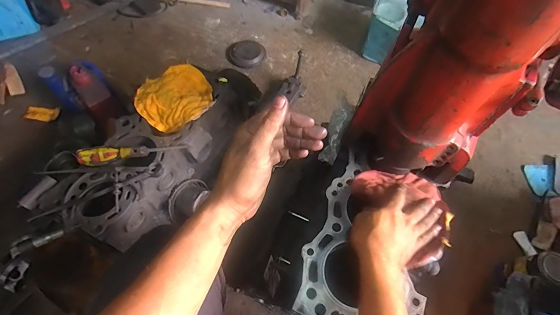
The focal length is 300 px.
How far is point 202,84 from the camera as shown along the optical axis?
0.680m

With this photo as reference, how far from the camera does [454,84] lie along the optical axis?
0.309 m

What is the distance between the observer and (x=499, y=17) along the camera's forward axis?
0.804ft

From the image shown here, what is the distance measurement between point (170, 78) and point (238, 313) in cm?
55.4

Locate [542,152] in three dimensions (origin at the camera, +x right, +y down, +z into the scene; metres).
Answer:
(0.810, -0.016, 0.933)

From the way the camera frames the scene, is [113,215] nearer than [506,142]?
Yes

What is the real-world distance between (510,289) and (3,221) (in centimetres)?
123.2

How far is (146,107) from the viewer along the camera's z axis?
0.633 metres

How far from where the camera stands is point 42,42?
108.2cm

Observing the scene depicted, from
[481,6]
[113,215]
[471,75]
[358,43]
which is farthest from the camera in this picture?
[358,43]

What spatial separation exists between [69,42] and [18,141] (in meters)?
0.392

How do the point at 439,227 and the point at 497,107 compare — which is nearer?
the point at 497,107

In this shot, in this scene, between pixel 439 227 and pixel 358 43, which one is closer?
pixel 439 227

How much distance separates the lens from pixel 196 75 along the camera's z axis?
0.678m

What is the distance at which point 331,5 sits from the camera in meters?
1.256

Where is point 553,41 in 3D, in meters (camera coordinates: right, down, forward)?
(0.227, -0.096, 0.251)

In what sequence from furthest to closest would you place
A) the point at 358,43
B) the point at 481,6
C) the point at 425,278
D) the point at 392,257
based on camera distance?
the point at 358,43 → the point at 425,278 → the point at 392,257 → the point at 481,6

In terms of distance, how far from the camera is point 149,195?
592 millimetres

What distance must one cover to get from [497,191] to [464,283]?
0.926 feet

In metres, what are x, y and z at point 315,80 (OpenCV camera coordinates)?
(0.124, -0.268, 1.051)

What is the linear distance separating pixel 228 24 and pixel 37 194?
884mm

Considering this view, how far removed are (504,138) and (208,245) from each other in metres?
1.027

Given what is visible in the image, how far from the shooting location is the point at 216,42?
1120 mm
